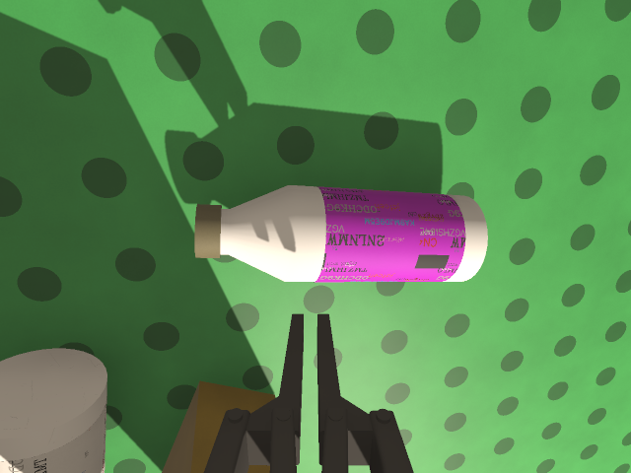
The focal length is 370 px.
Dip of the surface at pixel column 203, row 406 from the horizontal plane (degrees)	90
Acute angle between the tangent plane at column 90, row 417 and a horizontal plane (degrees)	65
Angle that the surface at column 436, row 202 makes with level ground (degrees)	70
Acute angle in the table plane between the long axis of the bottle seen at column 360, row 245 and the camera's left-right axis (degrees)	6
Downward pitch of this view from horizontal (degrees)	65
